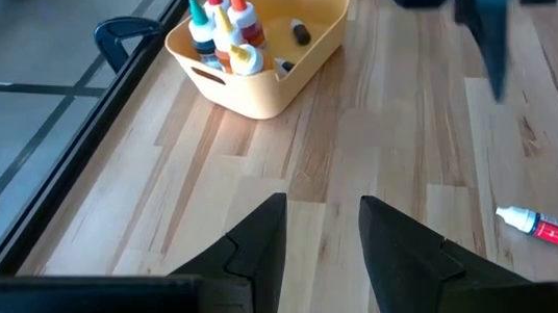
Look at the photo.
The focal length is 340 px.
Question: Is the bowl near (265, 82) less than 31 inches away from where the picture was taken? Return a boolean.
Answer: True

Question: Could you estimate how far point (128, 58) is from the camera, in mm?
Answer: It's 473 millimetres away.

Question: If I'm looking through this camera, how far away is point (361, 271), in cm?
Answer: The depth is 26.6 centimetres.

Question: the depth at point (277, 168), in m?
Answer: I'd estimate 0.342 metres.

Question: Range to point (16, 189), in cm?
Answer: About 157.9 centimetres from the camera.

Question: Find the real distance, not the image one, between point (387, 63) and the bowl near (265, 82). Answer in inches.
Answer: 6.6 inches

